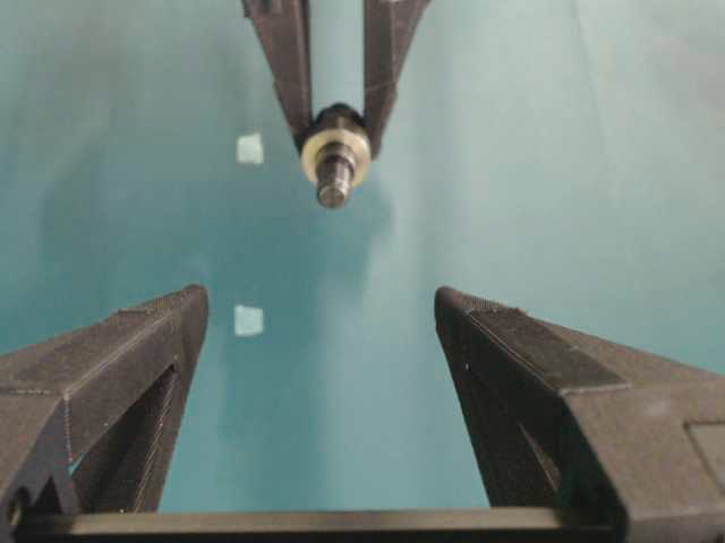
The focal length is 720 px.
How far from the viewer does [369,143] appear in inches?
10.03

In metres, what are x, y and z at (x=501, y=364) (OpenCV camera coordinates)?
(0.023, 0.015, 0.108)

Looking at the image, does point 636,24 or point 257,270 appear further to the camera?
point 636,24

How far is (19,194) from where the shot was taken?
329 mm

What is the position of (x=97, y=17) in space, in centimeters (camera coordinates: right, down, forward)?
(-13.2, -13.2, 37.8)

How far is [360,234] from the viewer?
337 mm

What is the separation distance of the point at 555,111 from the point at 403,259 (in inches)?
4.90

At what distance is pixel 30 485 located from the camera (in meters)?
0.075

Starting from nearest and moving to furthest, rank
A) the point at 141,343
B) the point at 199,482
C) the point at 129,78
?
the point at 141,343
the point at 199,482
the point at 129,78

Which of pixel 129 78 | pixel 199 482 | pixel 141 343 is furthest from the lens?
pixel 129 78

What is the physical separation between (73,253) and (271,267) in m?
0.088

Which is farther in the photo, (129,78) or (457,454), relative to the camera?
(129,78)

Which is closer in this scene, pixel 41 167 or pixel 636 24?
pixel 41 167

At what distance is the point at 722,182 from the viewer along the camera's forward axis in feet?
1.222

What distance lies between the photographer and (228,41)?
0.380m

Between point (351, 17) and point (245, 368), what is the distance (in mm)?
206

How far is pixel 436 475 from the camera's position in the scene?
0.296 metres

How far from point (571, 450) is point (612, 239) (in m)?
0.289

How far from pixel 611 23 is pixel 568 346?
0.366m

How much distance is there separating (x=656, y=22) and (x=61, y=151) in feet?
1.106

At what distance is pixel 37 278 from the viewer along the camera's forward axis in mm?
313

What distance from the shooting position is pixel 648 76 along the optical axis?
1.310 ft

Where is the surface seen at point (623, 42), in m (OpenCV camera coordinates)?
(0.156, -0.128, 0.409)
